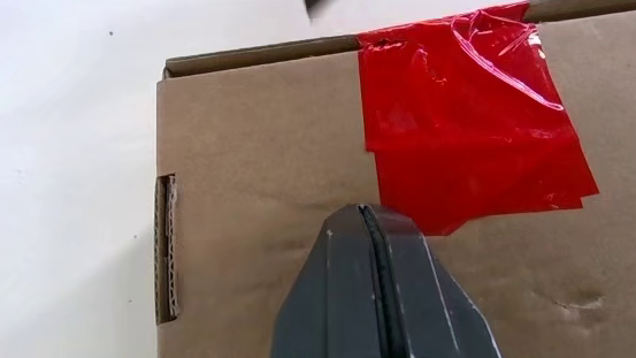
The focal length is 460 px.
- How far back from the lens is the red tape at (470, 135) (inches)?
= 4.2
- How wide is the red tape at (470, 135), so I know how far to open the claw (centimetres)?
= 4.9
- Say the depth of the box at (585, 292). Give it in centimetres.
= 9.5
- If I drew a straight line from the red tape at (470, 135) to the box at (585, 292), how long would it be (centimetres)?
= 4.2
